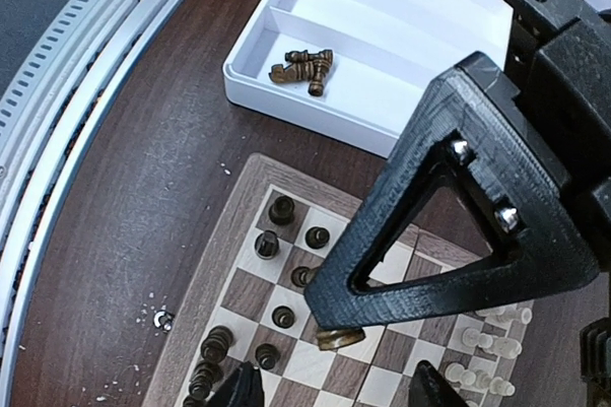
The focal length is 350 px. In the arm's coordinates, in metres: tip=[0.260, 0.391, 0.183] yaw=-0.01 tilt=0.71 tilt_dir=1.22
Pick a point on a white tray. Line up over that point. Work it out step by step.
White tray: pixel (400, 16)
Where the gripper would land: (280, 324)
Offset right in the picture ≈ 0.122 m
Offset up in the picture ≈ 0.299 m
Picture right, in the arm's axes = (cos(yaw), sin(yaw)) = (cos(-0.01), sin(-0.01)) = (1.000, -0.010)
Picture up, in the arm's axes = (-sin(yaw), cos(yaw)) = (0.010, 1.000)
Move = offset right × picture right + offset up × picture up = 0.122 × (1.000, -0.010) + 0.299 × (0.010, 1.000) = (0.125, 0.298) m
New position = tip + move = (0.260, 0.391) + (0.125, 0.298) = (0.385, 0.689) m
Distance to move = √(0.125² + 0.298²) = 0.323 m
Already lined up (within 0.02 m)? 0.323 ≥ 0.02, so no
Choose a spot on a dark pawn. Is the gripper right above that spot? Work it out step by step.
Dark pawn: pixel (280, 212)
Where the gripper would land: (280, 324)
Offset right in the picture ≈ -0.002 m
Offset up in the picture ≈ 0.074 m
Picture right, in the arm's axes = (cos(yaw), sin(yaw)) = (cos(-0.01), sin(-0.01)) = (1.000, -0.010)
Picture up, in the arm's axes = (-sin(yaw), cos(yaw)) = (0.010, 1.000)
Move = offset right × picture right + offset up × picture up = -0.002 × (1.000, -0.010) + 0.074 × (0.010, 1.000) = (-0.001, 0.074) m
New position = tip + move = (0.260, 0.391) + (-0.001, 0.074) = (0.259, 0.465) m
Distance to move = √((-0.001)² + 0.074²) = 0.074 m
Lined up (within 0.02 m)? 0.074 ≥ 0.02, so no
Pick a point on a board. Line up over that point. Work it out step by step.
Board: pixel (346, 394)
Where the gripper would land: (280, 324)
Offset right in the picture ≈ 0.049 m
Offset up in the picture ≈ -0.057 m
Picture right, in the arm's axes = (cos(yaw), sin(yaw)) = (cos(-0.01), sin(-0.01)) = (1.000, -0.010)
Picture up, in the arm's axes = (-sin(yaw), cos(yaw)) = (0.010, 1.000)
Move = offset right × picture right + offset up × picture up = 0.049 × (1.000, -0.010) + (-0.057) × (0.010, 1.000) = (0.048, -0.057) m
New position = tip + move = (0.260, 0.391) + (0.048, -0.057) = (0.308, 0.334) m
Distance to move = √(0.048² + (-0.057)²) = 0.075 m
Already lined up (within 0.02 m)? 0.075 ≥ 0.02, so no
